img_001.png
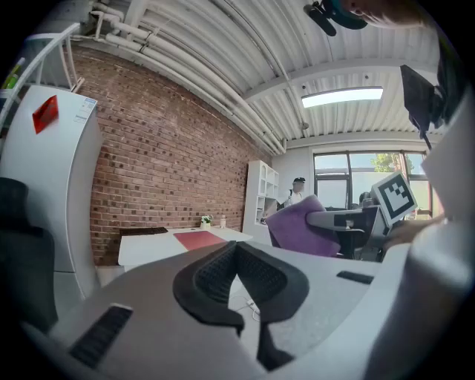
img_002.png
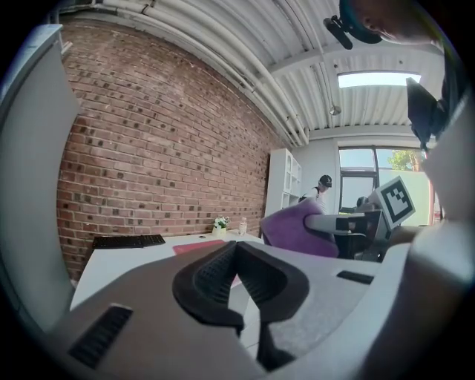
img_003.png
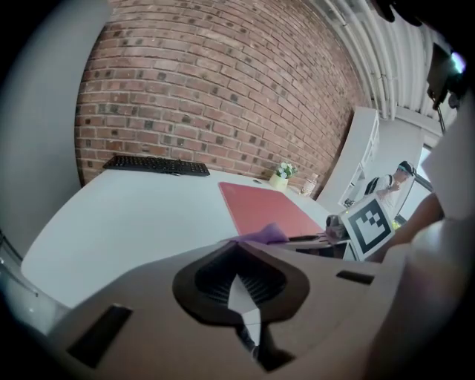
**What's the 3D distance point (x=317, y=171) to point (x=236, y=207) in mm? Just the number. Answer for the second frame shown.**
2240

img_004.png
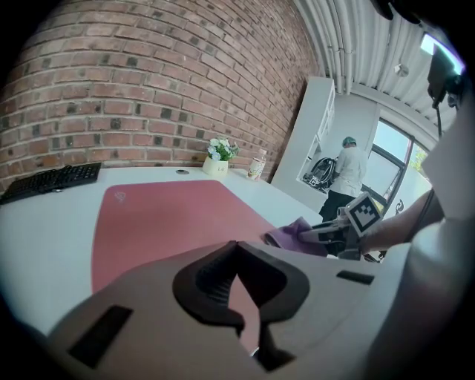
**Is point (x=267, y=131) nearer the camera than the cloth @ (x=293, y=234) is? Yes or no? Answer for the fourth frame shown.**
No.

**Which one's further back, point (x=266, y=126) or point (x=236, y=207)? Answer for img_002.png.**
point (x=266, y=126)

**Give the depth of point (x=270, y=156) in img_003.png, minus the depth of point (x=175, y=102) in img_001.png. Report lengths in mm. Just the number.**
-329

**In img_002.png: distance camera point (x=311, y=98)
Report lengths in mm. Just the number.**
1444

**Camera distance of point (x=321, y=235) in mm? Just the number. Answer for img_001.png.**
171

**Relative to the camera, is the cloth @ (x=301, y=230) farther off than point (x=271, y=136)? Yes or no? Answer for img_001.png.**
No.

